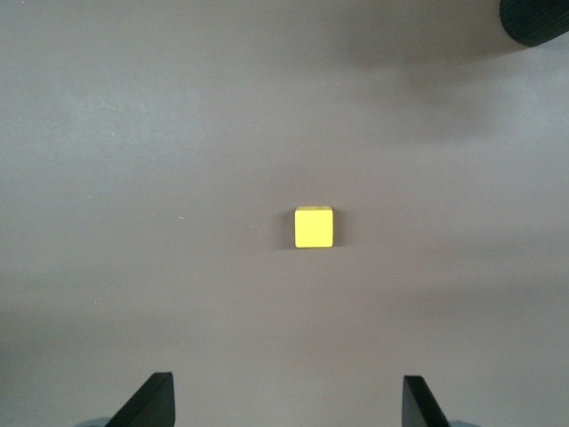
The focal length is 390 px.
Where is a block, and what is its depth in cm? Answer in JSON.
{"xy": [315, 227], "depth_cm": 51.5}
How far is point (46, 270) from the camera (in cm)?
57.4
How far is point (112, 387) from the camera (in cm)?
61.7
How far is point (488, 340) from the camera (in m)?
0.60
